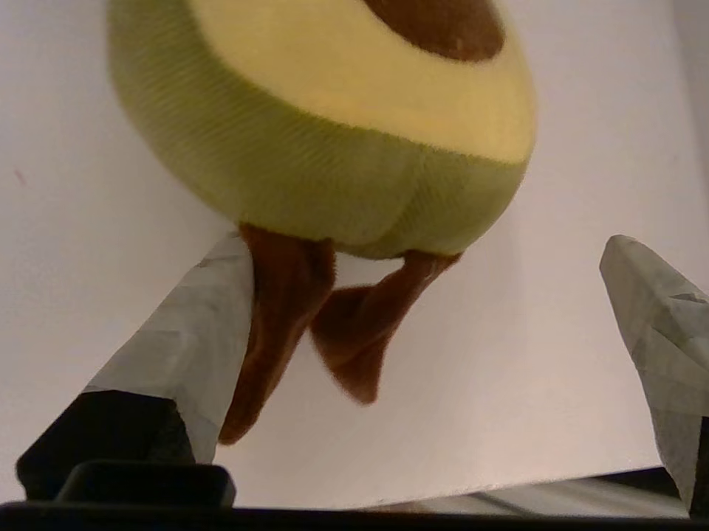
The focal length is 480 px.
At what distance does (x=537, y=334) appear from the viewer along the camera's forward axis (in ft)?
0.73

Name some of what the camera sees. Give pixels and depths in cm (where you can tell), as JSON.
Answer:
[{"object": "green avocado plush", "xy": [315, 147]}, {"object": "white shelf", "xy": [509, 369], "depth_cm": 21.2}]

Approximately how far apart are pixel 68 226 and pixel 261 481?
11.1cm

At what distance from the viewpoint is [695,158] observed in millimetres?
300

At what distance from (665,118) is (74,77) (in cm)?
33.2

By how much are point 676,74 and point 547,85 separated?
0.13m

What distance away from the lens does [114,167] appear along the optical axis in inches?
7.08

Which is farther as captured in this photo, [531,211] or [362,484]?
[531,211]

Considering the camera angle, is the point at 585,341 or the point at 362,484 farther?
the point at 585,341

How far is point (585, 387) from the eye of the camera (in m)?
0.22

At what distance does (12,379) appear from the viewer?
0.509 feet

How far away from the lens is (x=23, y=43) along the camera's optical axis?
0.18 m

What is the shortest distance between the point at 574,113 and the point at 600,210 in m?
0.06

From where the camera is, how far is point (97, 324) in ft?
0.54

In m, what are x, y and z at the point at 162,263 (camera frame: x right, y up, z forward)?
(-0.068, 0.001, 0.176)

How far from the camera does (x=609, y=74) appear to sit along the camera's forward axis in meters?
0.29

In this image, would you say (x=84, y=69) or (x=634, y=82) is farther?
(x=634, y=82)

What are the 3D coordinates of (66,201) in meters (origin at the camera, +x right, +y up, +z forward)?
(-0.100, 0.022, 0.172)
